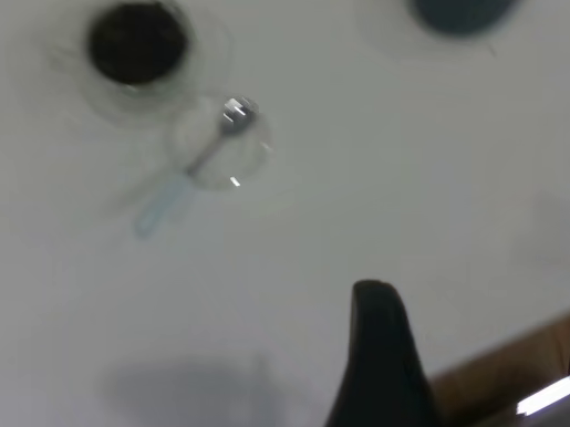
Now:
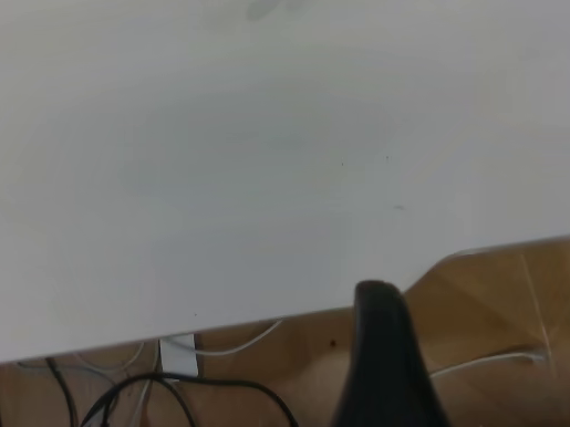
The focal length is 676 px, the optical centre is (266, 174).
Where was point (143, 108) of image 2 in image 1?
[63, 355]
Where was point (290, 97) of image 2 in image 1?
[196, 309]
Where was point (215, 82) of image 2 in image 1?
[124, 311]
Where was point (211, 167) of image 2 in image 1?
[141, 396]
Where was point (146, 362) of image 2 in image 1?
out of view
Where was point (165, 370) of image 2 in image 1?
out of view
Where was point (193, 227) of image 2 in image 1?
out of view
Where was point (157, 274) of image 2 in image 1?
out of view
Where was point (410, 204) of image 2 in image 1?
[319, 383]
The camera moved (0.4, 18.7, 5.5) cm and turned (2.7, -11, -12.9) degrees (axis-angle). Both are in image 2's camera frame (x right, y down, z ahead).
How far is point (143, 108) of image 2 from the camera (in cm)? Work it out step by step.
Match in image 1: (63, 355)
Lens distortion: small
Without the rotation = (63, 355) rotated by (-2.7, 11, 12.9) degrees = (159, 346)
Parallax in y = 346 - 108 = 238 px
Pixels from centre = 346 - 174 = 172 px
Depth = (focal length * move down - pixels from centre * move ahead) / parallax = (676 * 18.7 - 172 * 5.5) / 238 = (12641.2 - 946) / 238 = 11695.2 / 238 = 49.1 cm
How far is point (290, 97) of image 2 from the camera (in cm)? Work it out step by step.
Match in image 1: (196, 309)
Lens distortion: small
Without the rotation = (196, 309) rotated by (-2.7, 11, 12.9) degrees = (293, 337)
Parallax in y = 337 - 97 = 240 px
Pixels from centre = 337 - 174 = 163 px
Depth = (focal length * move down - pixels from centre * move ahead) / parallax = (676 * 18.7 - 163 * 5.5) / 240 = (12641.2 - 896.5) / 240 = 11744.7 / 240 = 48.9 cm
